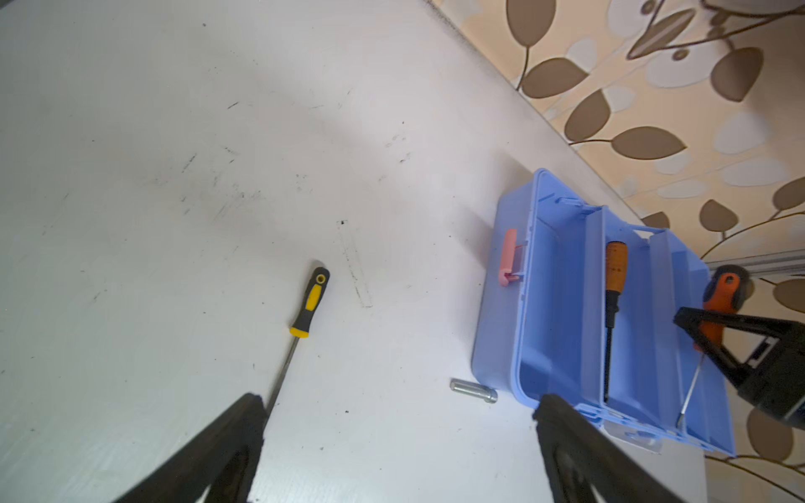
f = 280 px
[request] Looking from the camera, on which side of the pink handle would you fail to find the orange screwdriver at (725, 292), left or right?
[reply] left
[request] A person stands opposite the camera, facing it. Is 'reach left from the pink handle' the right advice for getting the black-and-yellow screwdriver at (317, 285)?
[reply] no
[request] A guess about which side of the orange screwdriver at (725, 292) the black-and-yellow screwdriver at (317, 285) is on turned out incorrect. Which side was guessed, left or right?
[reply] right
